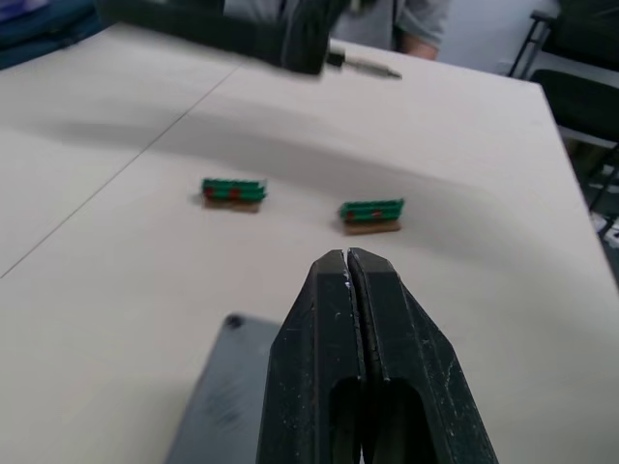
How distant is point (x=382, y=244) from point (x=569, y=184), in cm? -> 22.2 cm
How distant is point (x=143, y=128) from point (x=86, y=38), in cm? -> 25.2 cm
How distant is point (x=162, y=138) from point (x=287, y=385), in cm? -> 32.5 cm
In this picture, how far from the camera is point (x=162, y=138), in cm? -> 33.8 cm
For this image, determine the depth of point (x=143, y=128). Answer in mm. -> 347 mm
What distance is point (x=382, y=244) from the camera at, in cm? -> 27.0 cm
